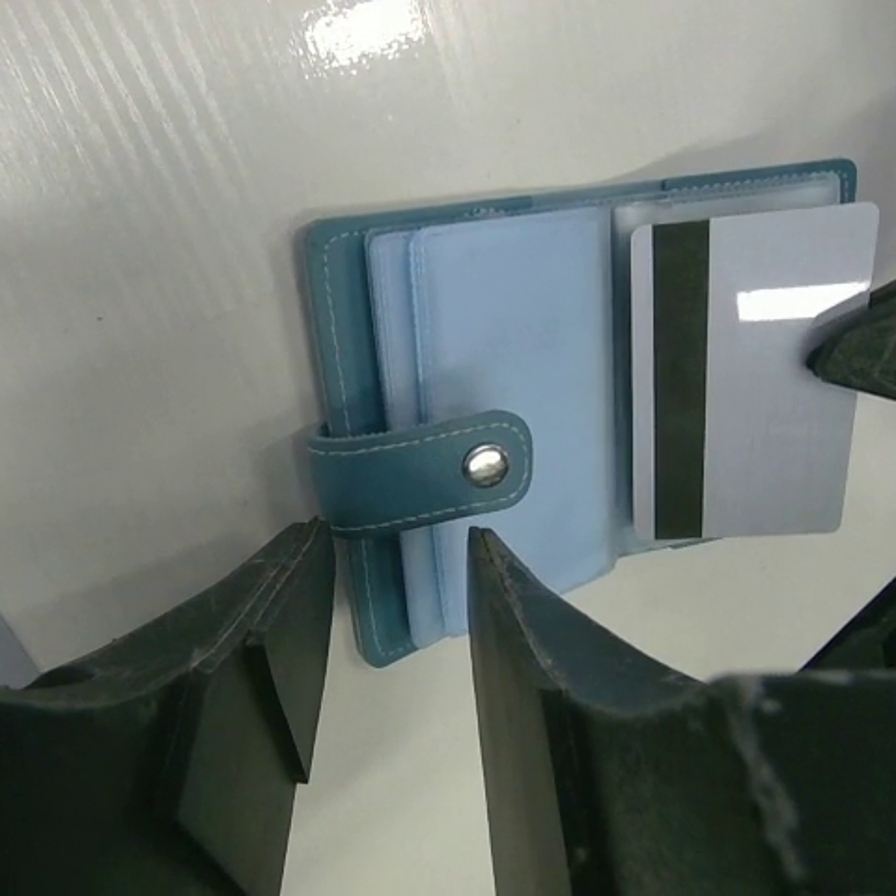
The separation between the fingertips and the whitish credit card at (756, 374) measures 10 cm.
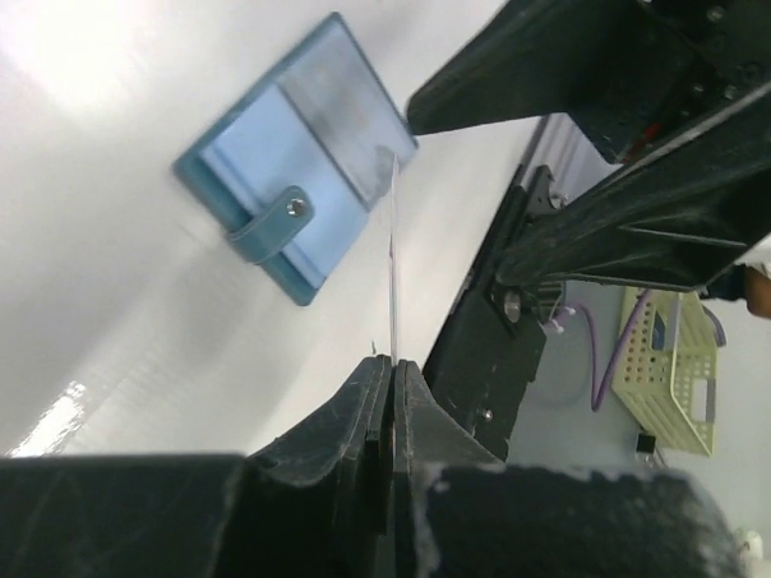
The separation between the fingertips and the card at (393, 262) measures 20 cm.
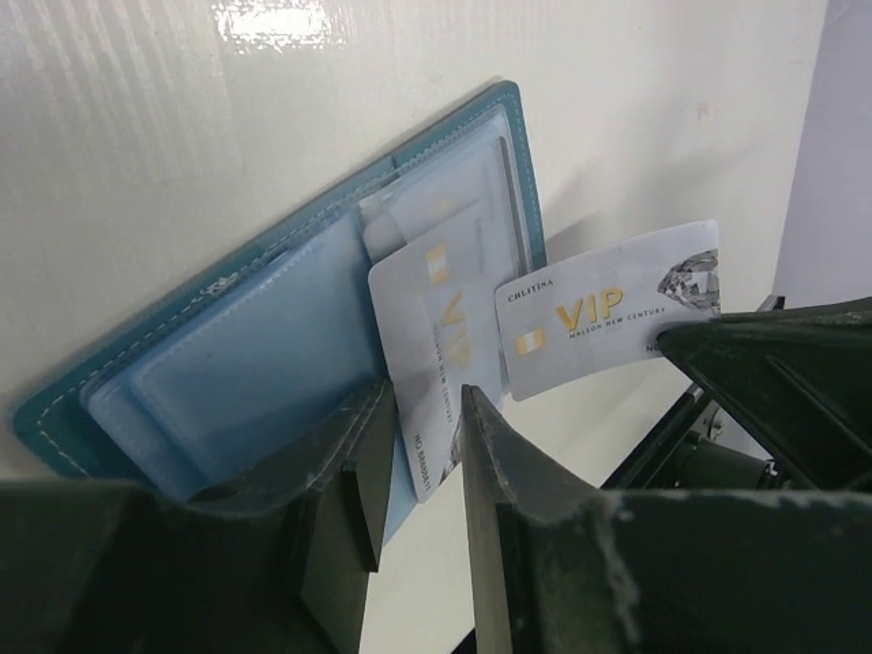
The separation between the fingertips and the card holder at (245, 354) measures 5 cm.
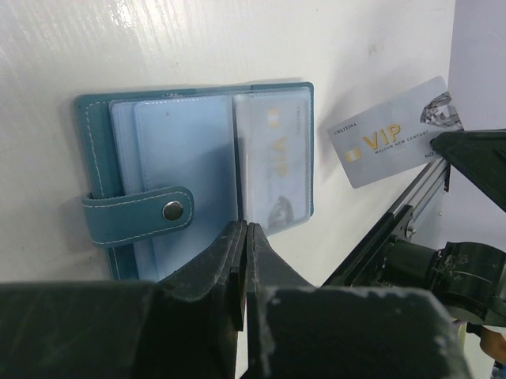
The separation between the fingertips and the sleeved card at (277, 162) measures 7 cm.
